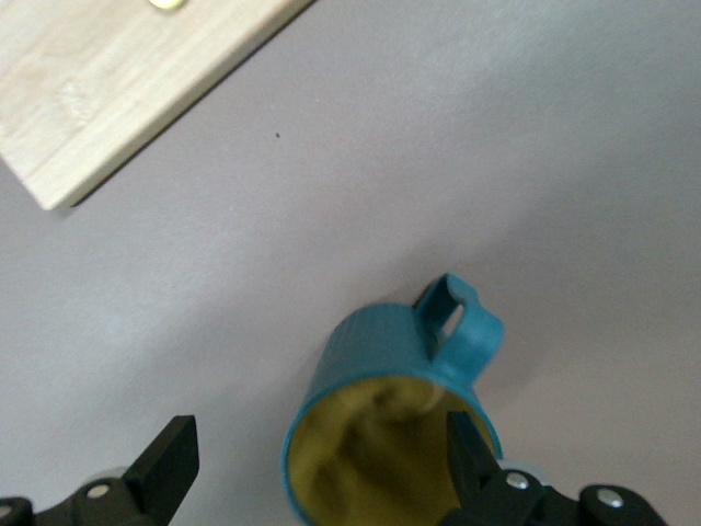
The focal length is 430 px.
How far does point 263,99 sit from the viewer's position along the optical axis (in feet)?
0.74

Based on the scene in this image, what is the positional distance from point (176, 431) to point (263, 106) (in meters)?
0.17

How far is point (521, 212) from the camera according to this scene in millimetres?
228

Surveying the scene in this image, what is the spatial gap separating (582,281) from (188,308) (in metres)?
0.23

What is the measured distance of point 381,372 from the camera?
0.15m

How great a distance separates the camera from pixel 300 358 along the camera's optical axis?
0.829ft

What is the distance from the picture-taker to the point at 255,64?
0.727ft

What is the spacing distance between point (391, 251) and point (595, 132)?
0.12 meters

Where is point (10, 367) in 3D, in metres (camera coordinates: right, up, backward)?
(-0.222, -0.067, -0.272)

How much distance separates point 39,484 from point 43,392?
0.07m

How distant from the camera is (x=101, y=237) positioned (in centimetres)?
24.9

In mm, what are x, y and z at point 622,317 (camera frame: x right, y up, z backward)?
(149, -29, -233)

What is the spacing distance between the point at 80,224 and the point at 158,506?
192 millimetres

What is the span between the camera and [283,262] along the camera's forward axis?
0.793 feet

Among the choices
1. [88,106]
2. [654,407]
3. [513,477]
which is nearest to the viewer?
[513,477]

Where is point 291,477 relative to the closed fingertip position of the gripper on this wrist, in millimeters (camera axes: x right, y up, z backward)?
(-13, -23, -1)

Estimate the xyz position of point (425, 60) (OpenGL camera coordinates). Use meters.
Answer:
(0.037, 0.106, -0.218)

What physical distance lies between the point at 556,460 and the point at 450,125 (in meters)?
0.21

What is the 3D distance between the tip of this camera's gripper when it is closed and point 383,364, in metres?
0.03

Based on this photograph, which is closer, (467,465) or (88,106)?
(467,465)

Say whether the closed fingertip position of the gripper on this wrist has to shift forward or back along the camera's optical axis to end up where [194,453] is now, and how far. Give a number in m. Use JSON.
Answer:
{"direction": "back", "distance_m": 0.018}

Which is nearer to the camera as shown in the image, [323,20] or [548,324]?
[323,20]

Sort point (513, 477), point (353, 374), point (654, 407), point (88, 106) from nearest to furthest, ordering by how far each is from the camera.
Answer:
1. point (513, 477)
2. point (353, 374)
3. point (88, 106)
4. point (654, 407)

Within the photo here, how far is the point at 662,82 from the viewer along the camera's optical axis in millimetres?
210

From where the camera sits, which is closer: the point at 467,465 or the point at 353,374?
the point at 467,465

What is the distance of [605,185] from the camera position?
0.22 metres

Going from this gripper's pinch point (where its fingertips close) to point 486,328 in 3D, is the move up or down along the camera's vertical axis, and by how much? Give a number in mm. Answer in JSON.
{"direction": "up", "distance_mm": 35}
